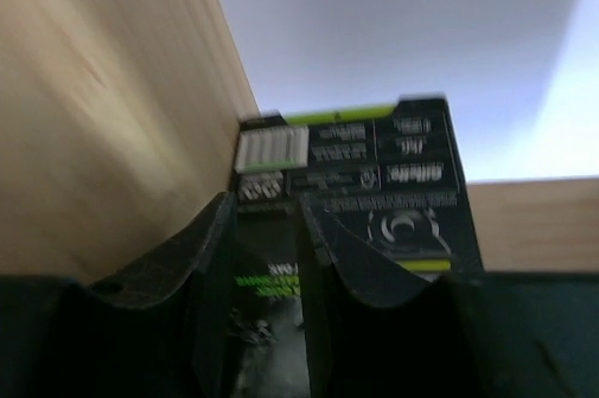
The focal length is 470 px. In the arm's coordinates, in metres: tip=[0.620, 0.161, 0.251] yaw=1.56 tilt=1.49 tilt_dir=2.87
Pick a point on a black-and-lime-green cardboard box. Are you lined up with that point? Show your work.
Black-and-lime-green cardboard box: pixel (380, 167)
Going straight down, the gripper lands at: (185, 195)
Error right in the picture ~ 0.043 m
Error up in the picture ~ 0.019 m
Picture right, in the arm's axes = (cos(yaw), sin(yaw)) = (cos(1.56), sin(1.56)) = (0.011, 1.000)
Picture up, in the arm's axes = (-sin(yaw), cos(yaw)) = (-1.000, 0.011)
Move = error right * picture right + error up * picture up = 0.043 * (0.011, 1.000) + 0.019 * (-1.000, 0.011) = (-0.019, 0.043) m
Target = tip + move = (0.620, 0.161) + (-0.019, 0.043) = (0.601, 0.204) m
Length of the move = sqrt((-0.019)**2 + 0.043**2) = 0.047 m
Lined up (within 0.02 m)? 0.047 >= 0.02, so no
